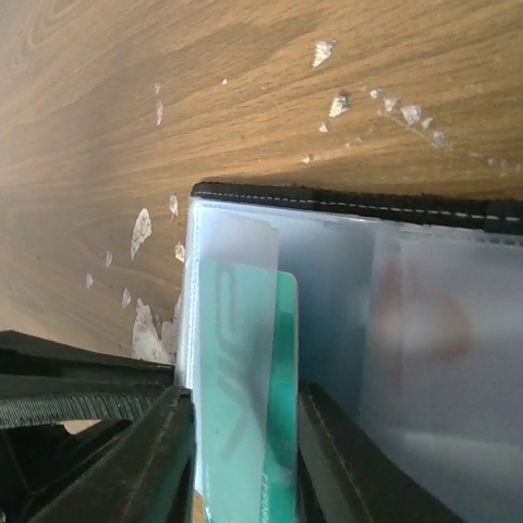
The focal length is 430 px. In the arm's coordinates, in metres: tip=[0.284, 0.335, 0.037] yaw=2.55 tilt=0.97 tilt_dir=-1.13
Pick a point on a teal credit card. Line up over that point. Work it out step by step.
Teal credit card: pixel (248, 305)
Spot straight below the gripper: (269, 402)
Error right in the picture ≈ -0.009 m
Error up in the picture ≈ 0.022 m
Picture right, in the arm's axes = (cos(yaw), sin(yaw)) = (cos(2.55), sin(2.55)) = (-0.830, 0.558)
Picture up, in the arm's axes = (-sin(yaw), cos(yaw)) = (-0.558, -0.830)
Move = error right · picture right + error up · picture up = -0.009 · (-0.830, 0.558) + 0.022 · (-0.558, -0.830) = (-0.005, -0.023) m
New position = tip + move = (0.284, 0.335) + (-0.005, -0.023) = (0.279, 0.312) m
Length of the move = √((-0.005)² + (-0.023)²) = 0.024 m
Already lined up (within 0.02 m)? 0.024 ≥ 0.02, so no
